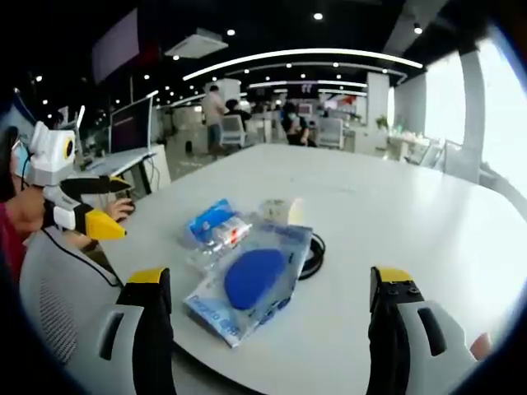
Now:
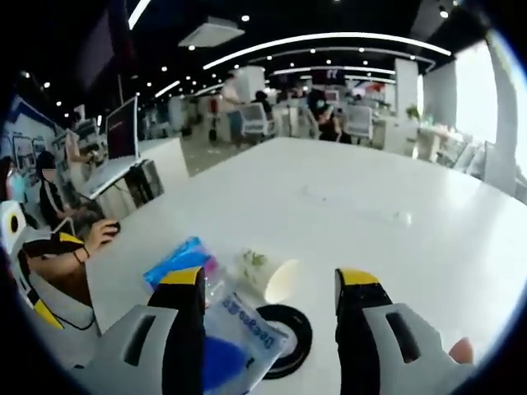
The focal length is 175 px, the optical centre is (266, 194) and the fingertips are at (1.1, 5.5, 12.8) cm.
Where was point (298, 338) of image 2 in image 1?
[313, 251]
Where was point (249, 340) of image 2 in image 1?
[286, 243]
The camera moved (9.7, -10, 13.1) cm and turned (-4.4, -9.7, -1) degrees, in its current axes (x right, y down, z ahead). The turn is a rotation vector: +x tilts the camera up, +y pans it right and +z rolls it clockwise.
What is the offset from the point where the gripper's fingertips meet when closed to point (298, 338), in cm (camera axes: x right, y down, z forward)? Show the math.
Same point in image 1: (313, 251)
Lens distortion: too large to triangulate
Depth ≈ 16.5 cm
Right of the camera ≈ 4.0 cm
Down from the camera ≈ 18.5 cm
Offset = (right, down, depth) - fingertips = (4.0, 18.5, 16.5) - (1.1, 5.5, 12.8) = (2.9, 13.0, 3.7) cm
Between the fingers? no
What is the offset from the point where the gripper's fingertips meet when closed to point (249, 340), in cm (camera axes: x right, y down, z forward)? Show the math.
Same point in image 1: (286, 243)
Lens distortion: too large to triangulate
Depth ≈ 14.3 cm
Right of the camera ≈ -1.9 cm
Down from the camera ≈ 16.2 cm
Offset = (right, down, depth) - fingertips = (-1.9, 16.2, 14.3) - (1.1, 5.5, 12.8) = (-3.0, 10.7, 1.5) cm
Between the fingers? no
